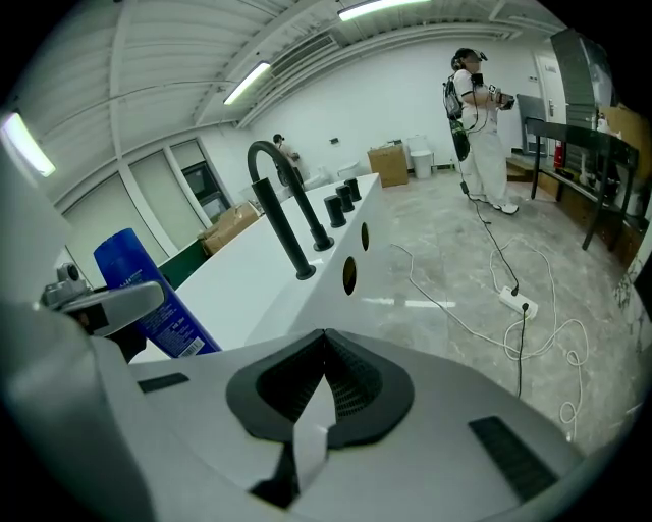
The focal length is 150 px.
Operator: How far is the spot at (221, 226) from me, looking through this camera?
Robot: The range from the camera to the spot at (221, 226) is 212.2 centimeters.
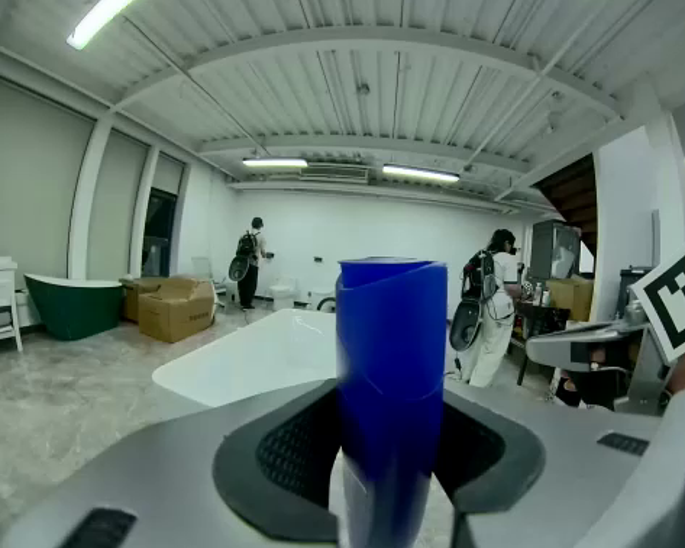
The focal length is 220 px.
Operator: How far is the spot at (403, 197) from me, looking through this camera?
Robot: The range from the camera to the spot at (403, 197) is 425.9 centimeters.
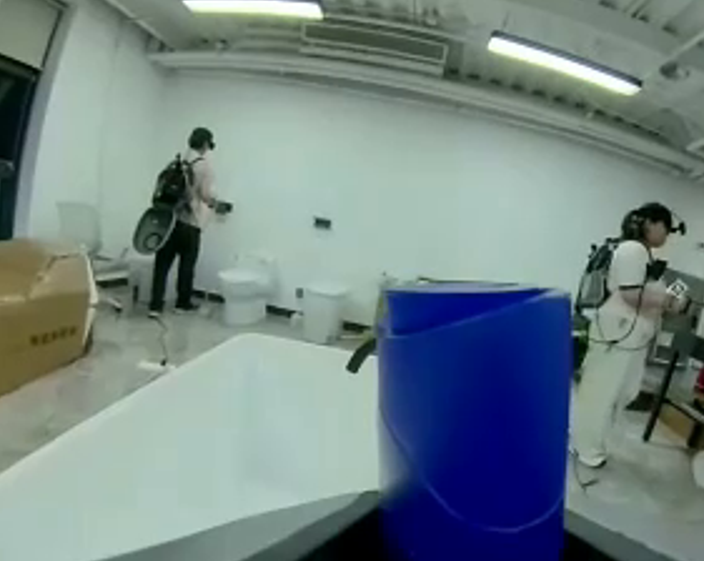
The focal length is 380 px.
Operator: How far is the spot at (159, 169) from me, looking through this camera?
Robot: The range from the camera to the spot at (159, 169) is 432.5 centimeters.
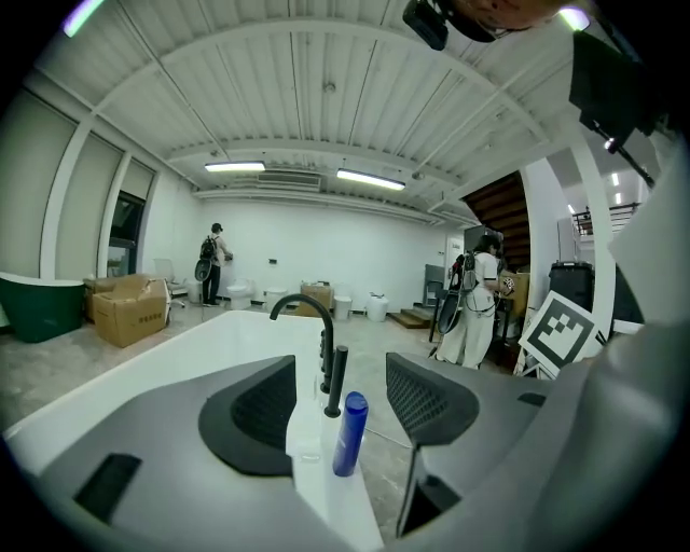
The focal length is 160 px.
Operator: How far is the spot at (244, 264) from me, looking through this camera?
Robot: The range from the camera to the spot at (244, 264) is 344.7 centimeters.
